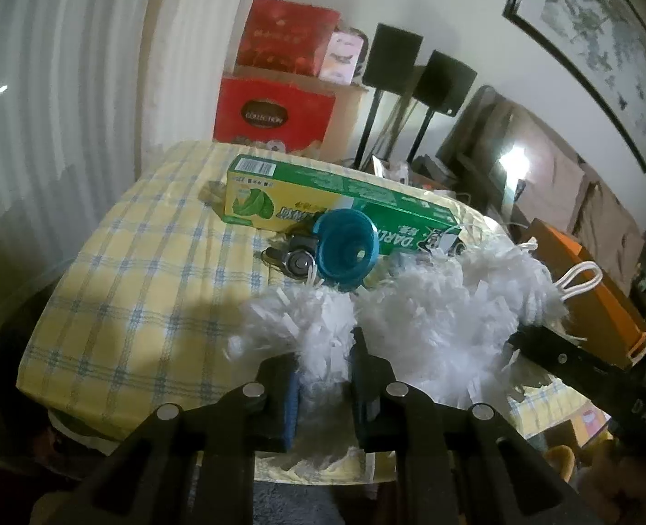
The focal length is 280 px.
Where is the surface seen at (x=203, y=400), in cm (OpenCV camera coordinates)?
(-7.1, 8.1, 14.2)

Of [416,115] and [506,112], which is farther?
[416,115]

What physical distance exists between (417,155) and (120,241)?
1.232 m

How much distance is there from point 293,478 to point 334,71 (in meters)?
0.838

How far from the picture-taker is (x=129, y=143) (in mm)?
313

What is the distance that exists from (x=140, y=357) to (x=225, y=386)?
0.060 m

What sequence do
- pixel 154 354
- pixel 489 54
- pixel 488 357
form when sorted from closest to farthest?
pixel 488 357 < pixel 154 354 < pixel 489 54

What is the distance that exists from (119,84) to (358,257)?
0.373 m

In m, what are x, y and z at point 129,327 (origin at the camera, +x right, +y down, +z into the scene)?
(-0.133, 0.044, 0.157)

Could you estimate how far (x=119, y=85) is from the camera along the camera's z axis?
0.237 meters

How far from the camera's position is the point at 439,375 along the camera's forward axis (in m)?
0.103

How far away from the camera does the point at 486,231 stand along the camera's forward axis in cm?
42.0

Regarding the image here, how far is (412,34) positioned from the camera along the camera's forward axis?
584 mm

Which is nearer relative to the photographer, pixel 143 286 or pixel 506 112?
pixel 143 286

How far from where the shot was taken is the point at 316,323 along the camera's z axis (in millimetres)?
103

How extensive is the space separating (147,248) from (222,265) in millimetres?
71

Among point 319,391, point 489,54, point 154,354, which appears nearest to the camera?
point 319,391

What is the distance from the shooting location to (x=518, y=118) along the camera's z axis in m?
0.790

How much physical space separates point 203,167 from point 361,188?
0.206 meters

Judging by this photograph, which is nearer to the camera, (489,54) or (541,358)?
(541,358)

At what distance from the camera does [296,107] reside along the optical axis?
593mm

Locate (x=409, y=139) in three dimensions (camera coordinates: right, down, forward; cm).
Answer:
(37.6, -53.5, 110.2)

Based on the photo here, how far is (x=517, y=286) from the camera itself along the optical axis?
125mm
